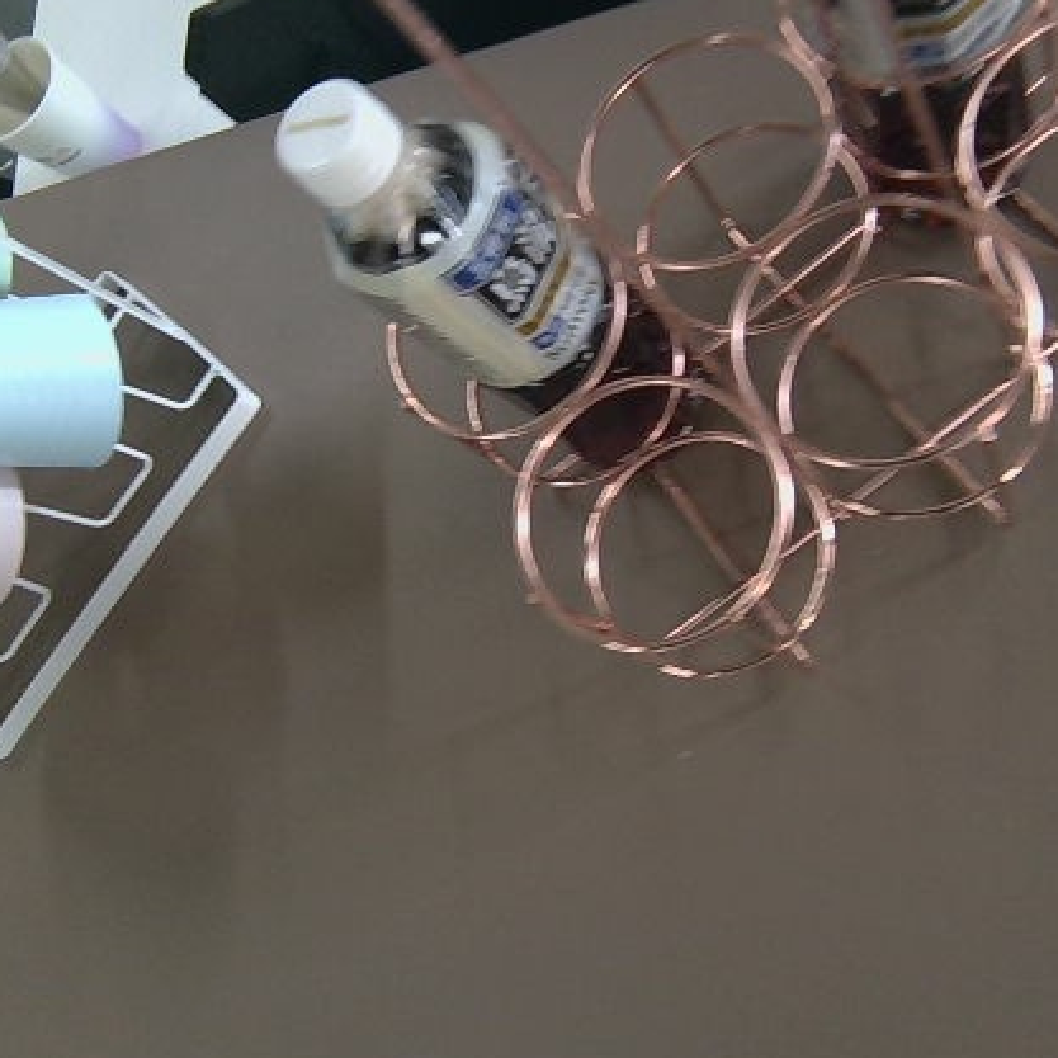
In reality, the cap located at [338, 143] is 3.2 cm wide.
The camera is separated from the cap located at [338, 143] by 30.8 cm.
